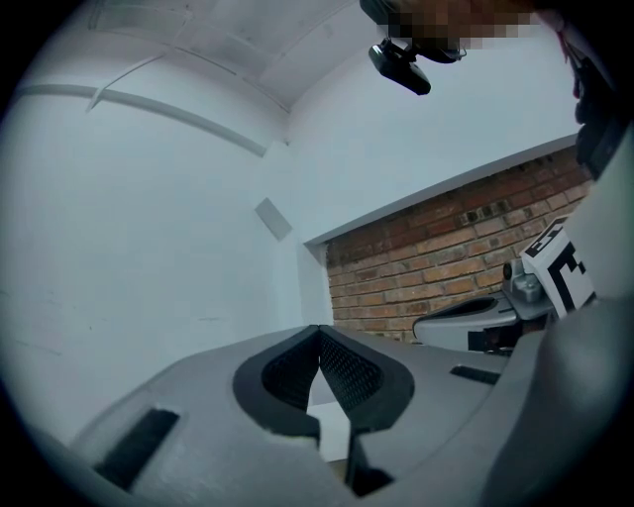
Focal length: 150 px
Relative to the camera, the spot at x=283, y=152 sits at a depth of 94 cm.
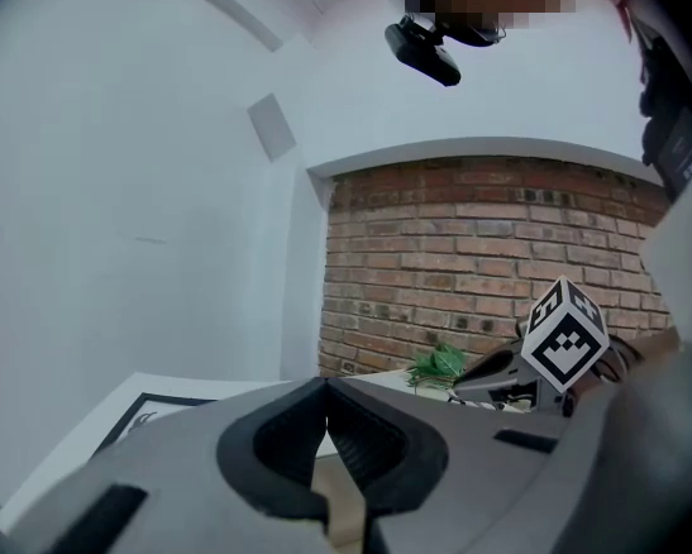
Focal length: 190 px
Relative to the camera, the spot at x=357, y=309 sits at a depth of 70 cm.
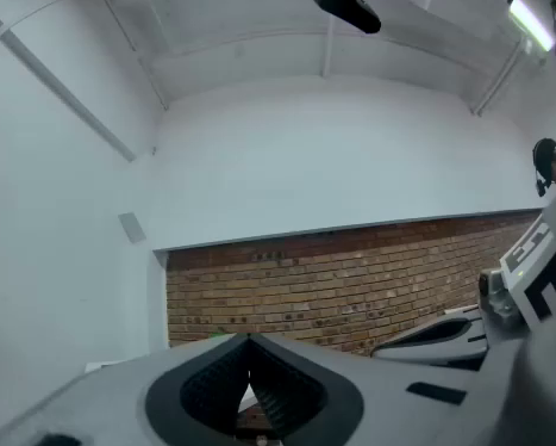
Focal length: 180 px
Relative to the camera, the spot at x=132, y=167 sits at a depth of 111 cm.
